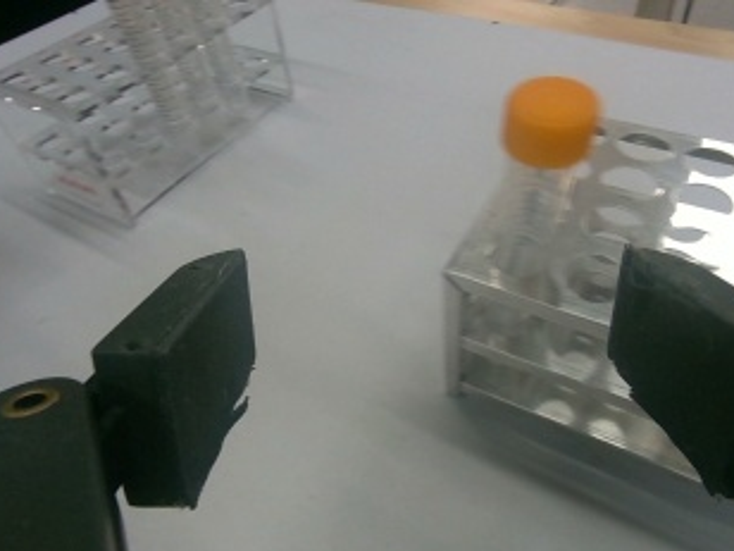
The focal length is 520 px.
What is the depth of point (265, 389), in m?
0.22
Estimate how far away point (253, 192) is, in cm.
30.6
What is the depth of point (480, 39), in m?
0.42
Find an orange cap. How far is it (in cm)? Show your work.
Position in the image: (551, 113)
Edge pixels: (505, 115), (595, 128)
Apparent size = sqrt((595 - 505)**2 + (128 - 115)**2) = 91 px
Real size ~ 1.9 cm
Distance = focal length * real size / apparent size = 520 * 1.9 / 91 = 10.9 cm
